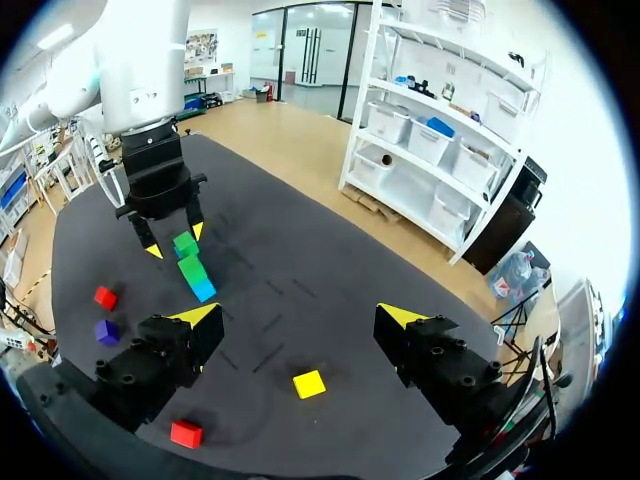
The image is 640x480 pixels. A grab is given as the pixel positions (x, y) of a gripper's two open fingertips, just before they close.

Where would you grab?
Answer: [[184, 287], [212, 271]]

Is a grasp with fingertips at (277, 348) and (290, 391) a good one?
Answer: No

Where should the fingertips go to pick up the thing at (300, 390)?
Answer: [[288, 391], [326, 378]]

